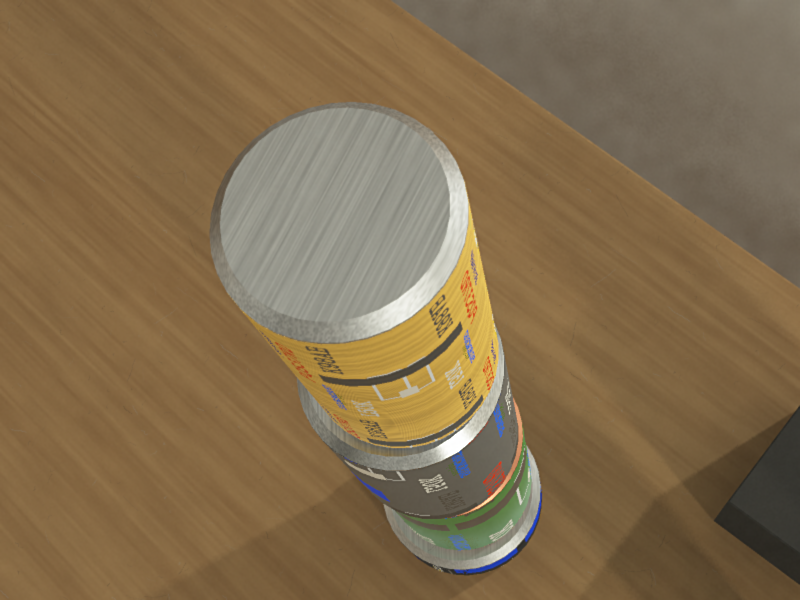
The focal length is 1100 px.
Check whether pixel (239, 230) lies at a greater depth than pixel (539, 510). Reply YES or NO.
NO

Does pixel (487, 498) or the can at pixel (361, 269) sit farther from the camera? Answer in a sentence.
Pixel (487, 498) is more distant.

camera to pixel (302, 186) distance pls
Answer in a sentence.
The camera is 27.6 cm from pixel (302, 186).

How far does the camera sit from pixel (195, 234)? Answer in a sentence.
Pixel (195, 234) sits about 70.5 cm away.

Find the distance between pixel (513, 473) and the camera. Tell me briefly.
Looks like 48.2 cm.

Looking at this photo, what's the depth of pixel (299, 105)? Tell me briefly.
72.7 cm, roughly.

